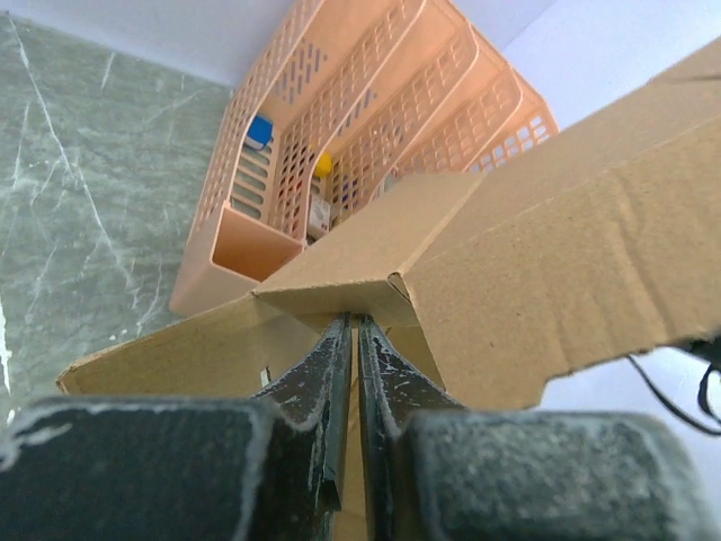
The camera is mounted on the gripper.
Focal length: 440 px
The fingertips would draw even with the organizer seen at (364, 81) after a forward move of 36.7 centimetres.
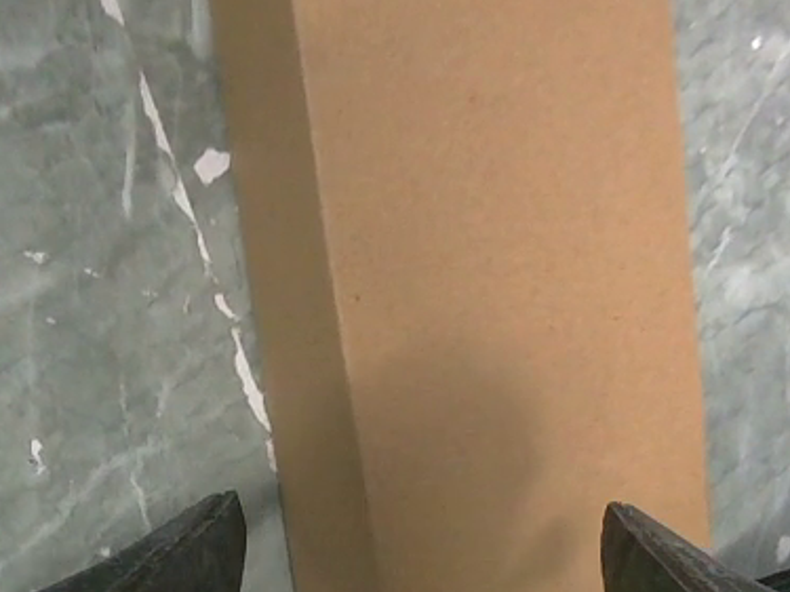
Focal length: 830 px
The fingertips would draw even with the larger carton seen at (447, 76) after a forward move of 6.8 centimetres.
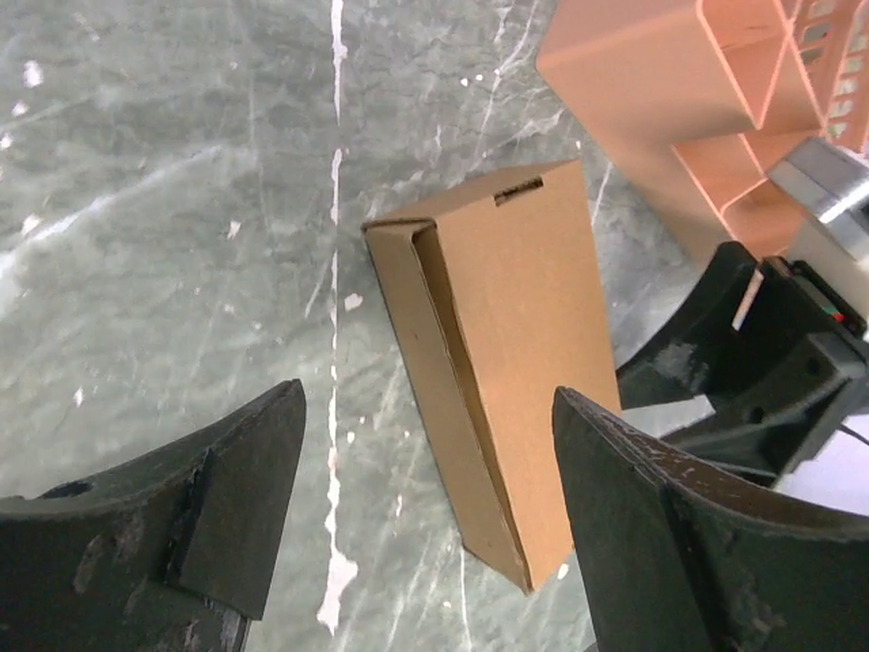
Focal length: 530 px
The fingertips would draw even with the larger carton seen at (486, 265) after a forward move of 7.0 centimetres.
